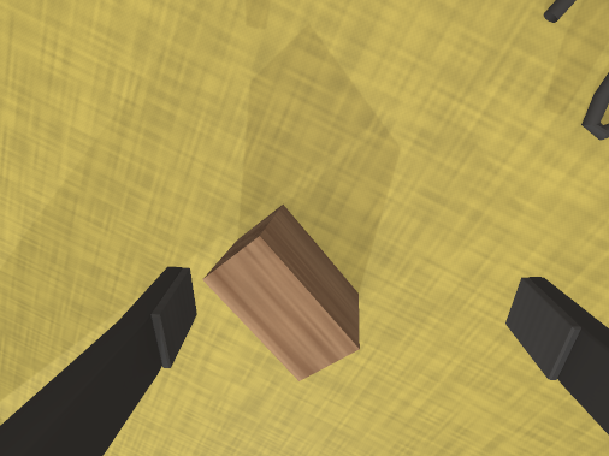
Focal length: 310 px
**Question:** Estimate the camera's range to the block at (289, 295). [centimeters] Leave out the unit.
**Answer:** 11.8

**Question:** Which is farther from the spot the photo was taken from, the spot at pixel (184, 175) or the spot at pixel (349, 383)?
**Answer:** spot at pixel (349, 383)

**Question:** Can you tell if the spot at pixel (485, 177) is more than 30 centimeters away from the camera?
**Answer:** no

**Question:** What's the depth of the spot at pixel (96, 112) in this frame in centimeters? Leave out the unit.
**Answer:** 14.3

